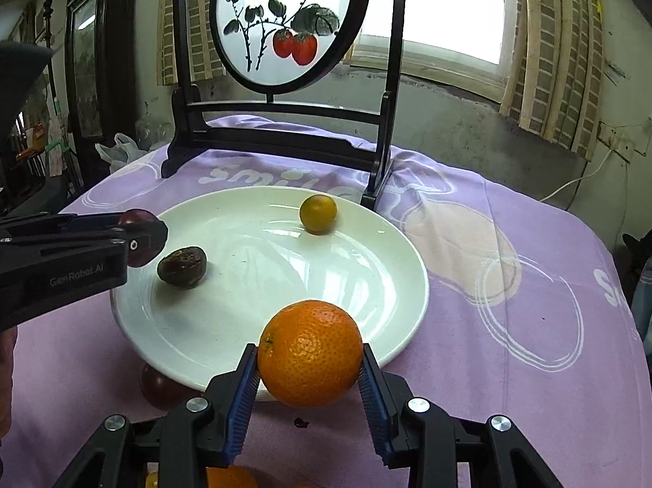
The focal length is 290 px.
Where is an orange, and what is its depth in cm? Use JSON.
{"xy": [310, 353], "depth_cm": 9.5}
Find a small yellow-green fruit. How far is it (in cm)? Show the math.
Position in the image: (318, 214)
Endpoints: (318, 194), (318, 235)
Size in pixels = 235 - 194 = 41 px
True size ≈ 4.2 cm
Distance = focal length × true size / size in pixels = 290 × 4.2 / 41 = 29.7 cm
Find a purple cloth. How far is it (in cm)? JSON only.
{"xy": [516, 334], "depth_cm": 20.4}
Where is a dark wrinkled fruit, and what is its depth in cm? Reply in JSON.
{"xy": [181, 266], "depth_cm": 20.8}
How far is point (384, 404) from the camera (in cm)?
7.6
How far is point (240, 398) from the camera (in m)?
0.08
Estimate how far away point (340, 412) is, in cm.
17.4
